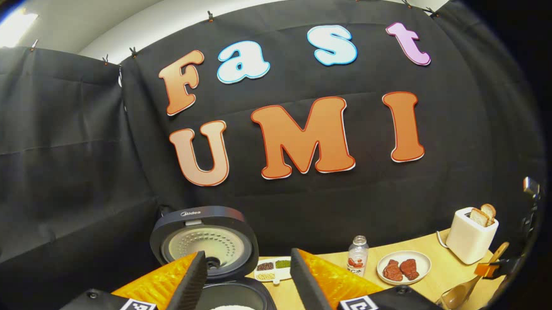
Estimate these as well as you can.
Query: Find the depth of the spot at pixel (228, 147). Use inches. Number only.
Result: 31.9
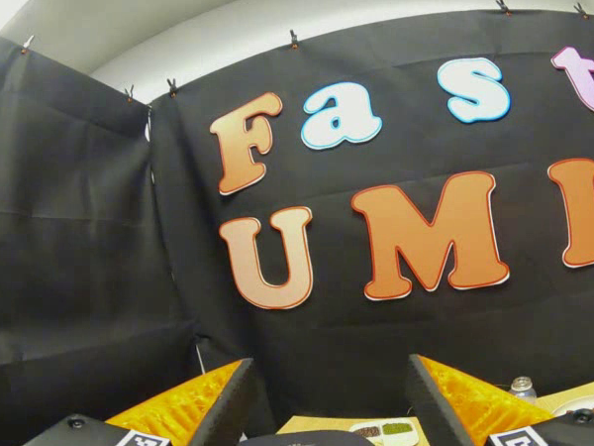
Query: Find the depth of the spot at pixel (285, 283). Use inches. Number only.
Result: 34.7
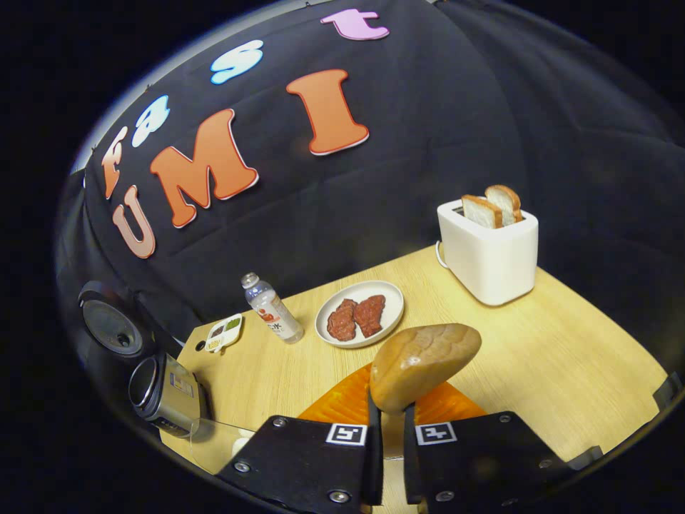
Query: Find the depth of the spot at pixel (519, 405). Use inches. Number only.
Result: 6.0
